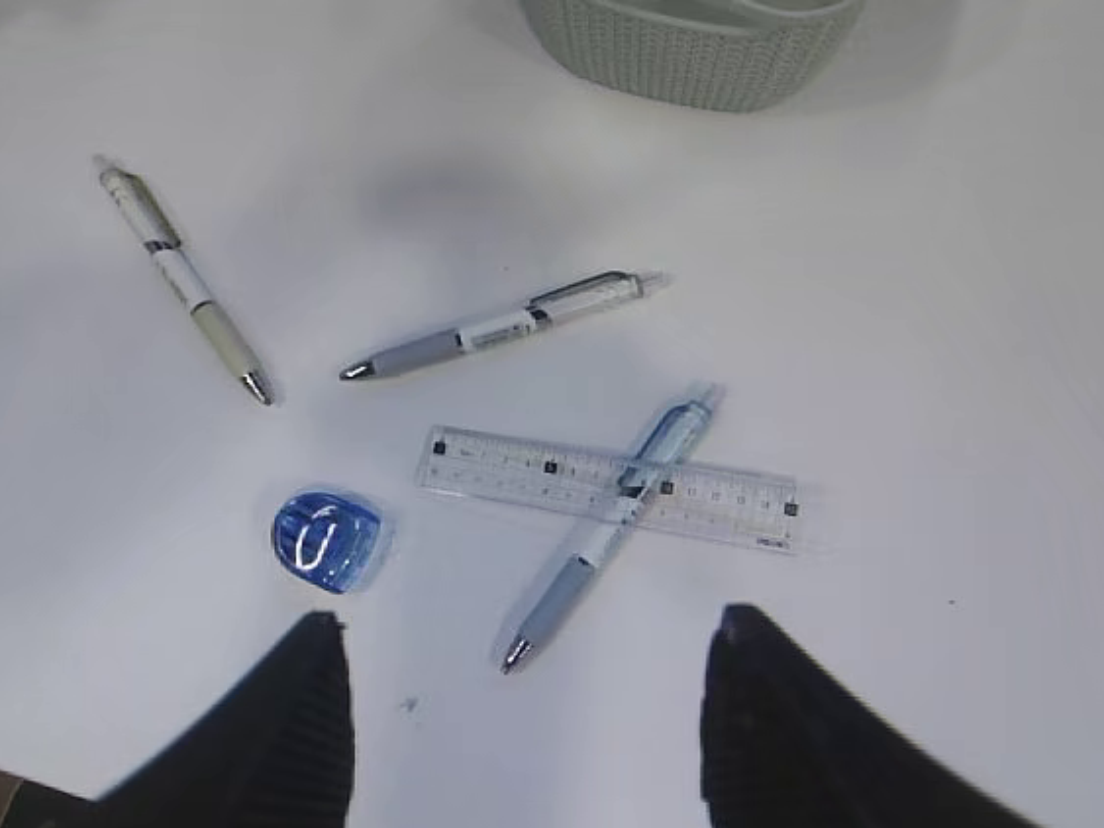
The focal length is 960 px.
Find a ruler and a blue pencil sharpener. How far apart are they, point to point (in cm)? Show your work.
Ruler: pixel (746, 509), depth ≈ 39.6 cm
Blue pencil sharpener: pixel (332, 540), depth ≈ 39.2 cm
Gap across the image ≈ 17.0 cm
Depth gap = 39.6 − 39.2 = 0.4 cm
Distance = √(gap across the image² + depth gap²) = √(17.0² + 0.4²) = 17.0 cm
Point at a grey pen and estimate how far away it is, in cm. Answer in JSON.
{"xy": [126, 187], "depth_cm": 44.4}
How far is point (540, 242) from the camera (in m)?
0.436
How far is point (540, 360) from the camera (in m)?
0.423
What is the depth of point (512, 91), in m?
0.455
